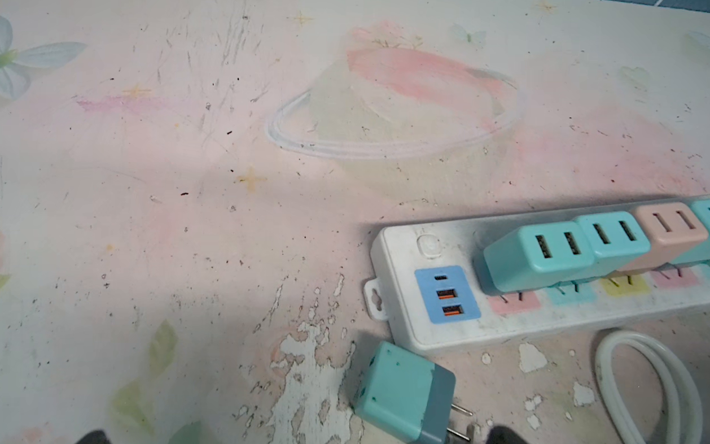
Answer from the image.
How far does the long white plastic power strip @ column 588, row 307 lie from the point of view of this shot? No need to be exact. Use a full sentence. From where the picture was taken, the long white plastic power strip @ column 588, row 307 is about 28 cm away.
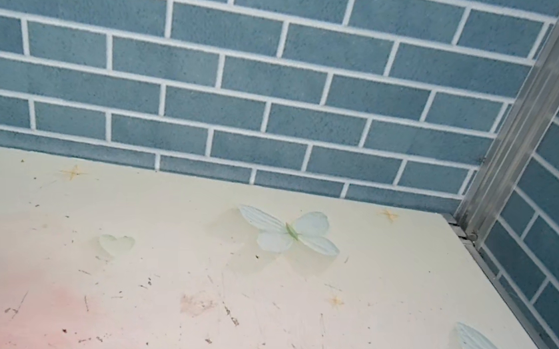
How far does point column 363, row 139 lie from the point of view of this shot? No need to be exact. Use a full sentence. From where the picture was taken, point column 363, row 139 is about 61 cm away.
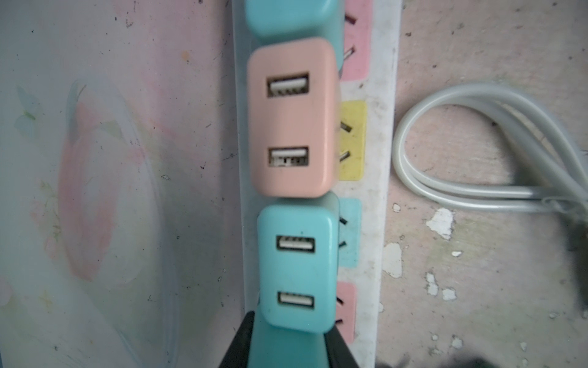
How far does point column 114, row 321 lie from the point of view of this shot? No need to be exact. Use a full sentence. From where the picture was taken, point column 114, row 321 is about 22 cm away.
